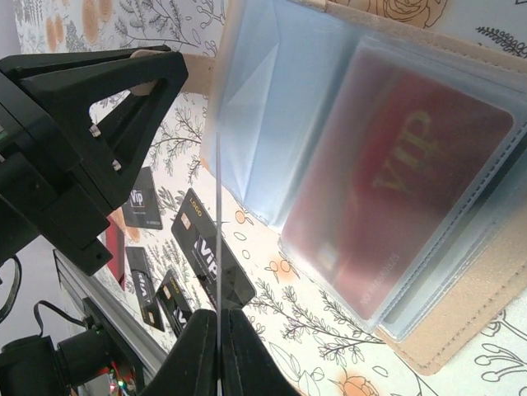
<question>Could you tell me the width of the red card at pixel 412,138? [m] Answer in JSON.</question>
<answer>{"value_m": 0.051}</answer>
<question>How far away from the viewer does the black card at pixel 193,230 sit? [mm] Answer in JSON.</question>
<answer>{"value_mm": 255}</answer>
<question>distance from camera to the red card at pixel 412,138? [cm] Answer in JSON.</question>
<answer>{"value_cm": 11.4}</answer>
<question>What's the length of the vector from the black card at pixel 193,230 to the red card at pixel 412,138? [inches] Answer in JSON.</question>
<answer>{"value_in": 6.6}</answer>
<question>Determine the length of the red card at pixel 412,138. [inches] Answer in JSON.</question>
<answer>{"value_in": 3.3}</answer>
